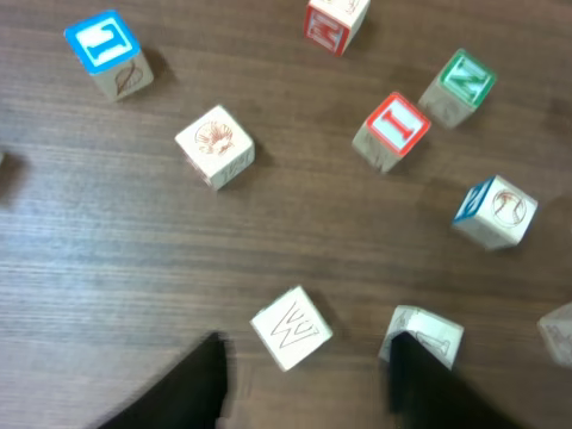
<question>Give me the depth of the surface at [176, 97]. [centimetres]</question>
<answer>Roughly 24.3 cm from the viewpoint.</answer>
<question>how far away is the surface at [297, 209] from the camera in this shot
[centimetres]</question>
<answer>I'd estimate 23.4 cm.</answer>
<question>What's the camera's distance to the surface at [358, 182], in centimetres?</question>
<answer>About 23.9 cm from the camera.</answer>
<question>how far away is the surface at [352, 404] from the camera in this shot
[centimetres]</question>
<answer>The camera is 21.3 cm from the surface at [352, 404].</answer>
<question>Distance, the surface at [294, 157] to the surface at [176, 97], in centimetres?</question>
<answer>They're about 8.2 cm apart.</answer>
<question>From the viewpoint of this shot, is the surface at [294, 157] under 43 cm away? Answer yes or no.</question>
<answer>Yes.</answer>
